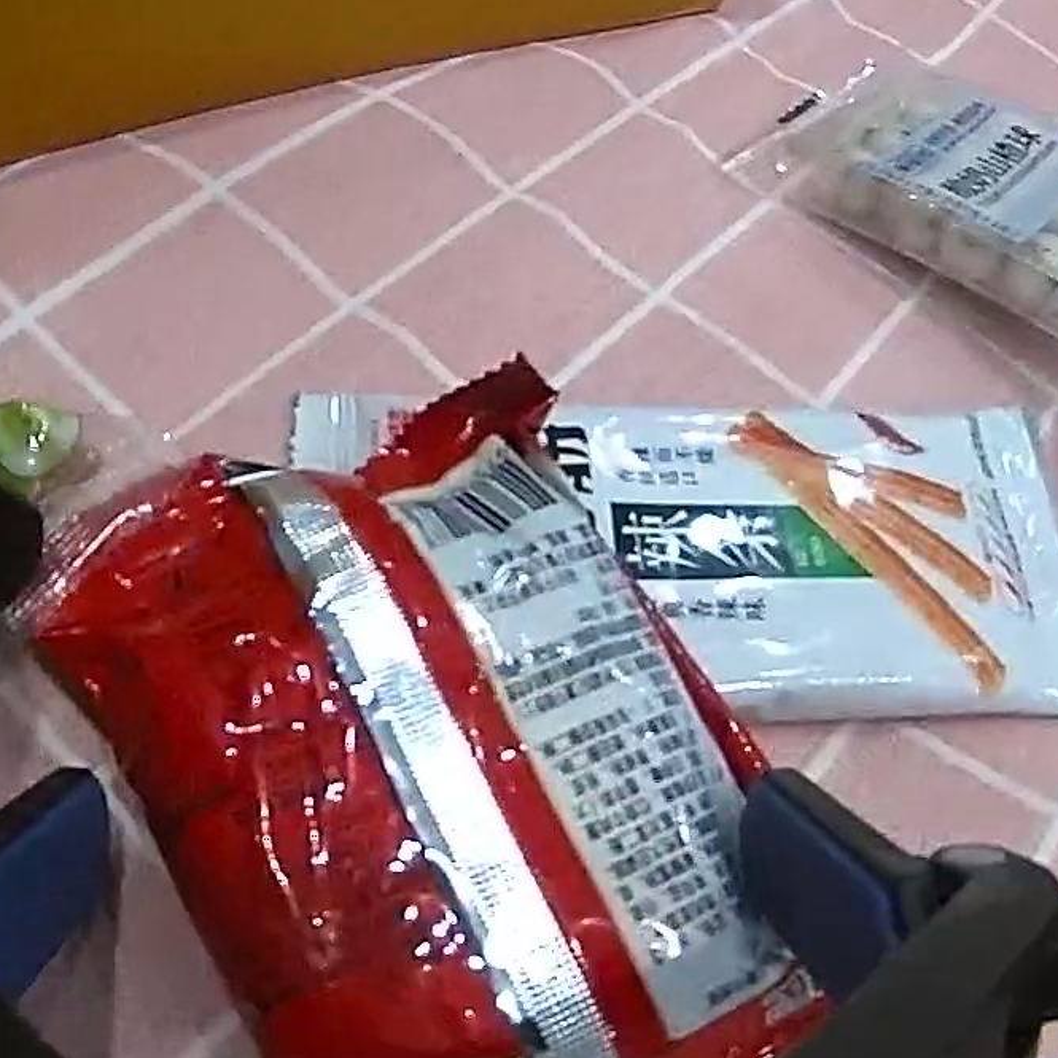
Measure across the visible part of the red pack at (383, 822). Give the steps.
True size ≈ 6.5 cm
Endpoints: (198, 925), (686, 656)
Size in pixels = sqrt((686 - 198)^2 + (925 - 656)^2) = 557 px
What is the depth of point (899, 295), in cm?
23.6
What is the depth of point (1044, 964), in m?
0.077
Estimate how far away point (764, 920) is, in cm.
12.2
